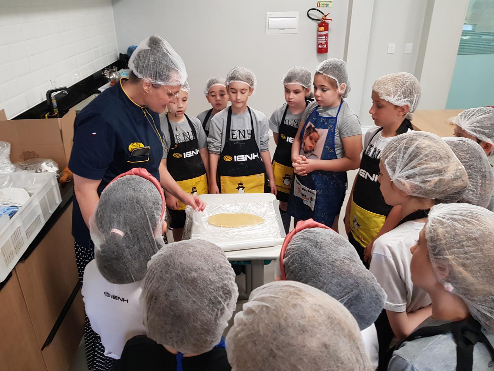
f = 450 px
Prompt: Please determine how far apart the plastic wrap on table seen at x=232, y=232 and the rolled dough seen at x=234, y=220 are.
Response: about 0.11 m

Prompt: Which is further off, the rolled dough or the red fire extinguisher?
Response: the red fire extinguisher

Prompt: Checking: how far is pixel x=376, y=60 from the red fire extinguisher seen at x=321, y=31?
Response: about 0.76 m

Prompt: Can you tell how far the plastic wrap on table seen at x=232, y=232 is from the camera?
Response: about 2.22 m

